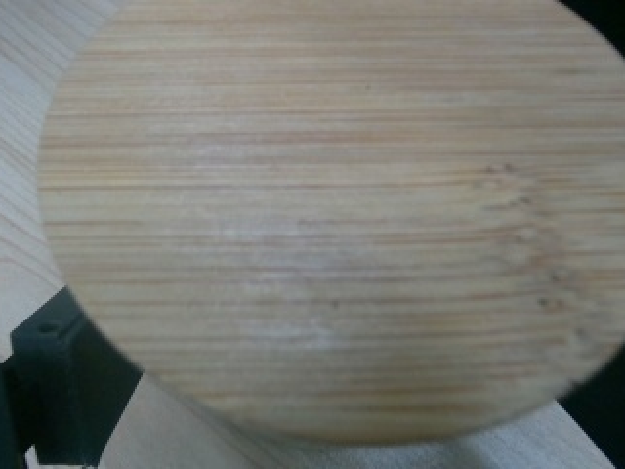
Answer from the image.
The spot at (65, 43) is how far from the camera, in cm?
17.0
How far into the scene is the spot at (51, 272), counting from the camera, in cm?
12.2
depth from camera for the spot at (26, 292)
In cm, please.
11.9
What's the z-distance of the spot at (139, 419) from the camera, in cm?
10.3
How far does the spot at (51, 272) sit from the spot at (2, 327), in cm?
1.9
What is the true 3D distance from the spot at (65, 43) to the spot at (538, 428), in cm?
21.1
